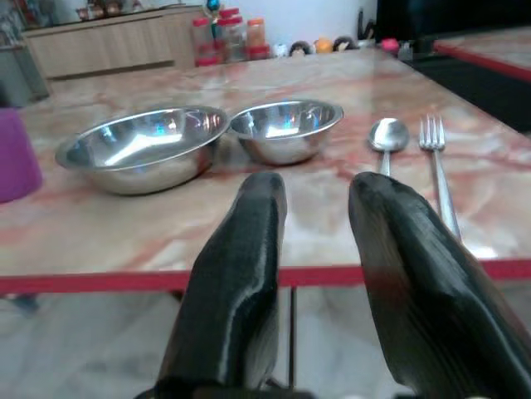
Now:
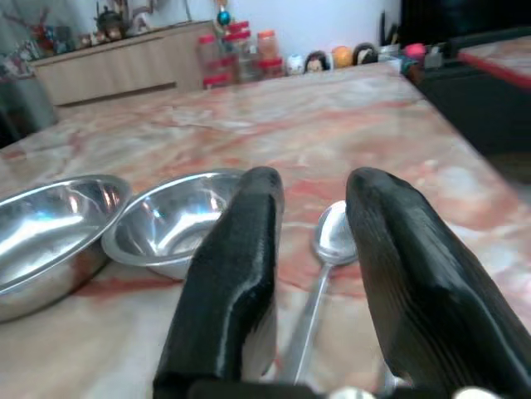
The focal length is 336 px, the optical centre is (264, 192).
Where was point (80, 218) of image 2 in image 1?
[176, 136]
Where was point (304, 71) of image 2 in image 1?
[289, 60]
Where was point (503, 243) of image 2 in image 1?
[491, 139]
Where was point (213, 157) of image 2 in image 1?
hidden
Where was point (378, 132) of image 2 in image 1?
[387, 91]
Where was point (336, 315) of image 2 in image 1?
[399, 171]
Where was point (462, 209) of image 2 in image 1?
[462, 126]
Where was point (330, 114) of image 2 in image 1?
[342, 81]
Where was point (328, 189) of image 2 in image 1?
[364, 120]
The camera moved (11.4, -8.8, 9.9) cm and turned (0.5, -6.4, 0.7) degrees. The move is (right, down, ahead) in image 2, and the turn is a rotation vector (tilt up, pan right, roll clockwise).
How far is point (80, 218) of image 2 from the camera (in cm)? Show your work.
In image 1: (176, 136)
Lens distortion: small
Without the rotation = (176, 136) rotated by (-0.5, 6.4, -0.7) degrees = (215, 141)
Parallax in x = 215 − 80 = 135 px
Pixels from centre = 215 − 264 = -49 px
Depth = (focal length × move right − pixels from centre × move ahead) / parallax = (336 × 11.4 − (-49) × 9.9) / 135 = (3830.4 − (-485.1)) / 135 = 4315.5 / 135 = 32.0 cm
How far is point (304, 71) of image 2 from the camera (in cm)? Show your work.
In image 1: (289, 60)
Lens distortion: small
Without the rotation = (289, 60) rotated by (-0.5, 6.4, -0.7) degrees = (325, 61)
Parallax in x = 325 − 304 = 21 px
Pixels from centre = 325 − 264 = 61 px
Depth = (focal length × move right − pixels from centre × move ahead) / parallax = (336 × 11.4 − 61 × 9.9) / 21 = (3830.4 − 603.9) / 21 = 3226.5 / 21 = 153.6 cm
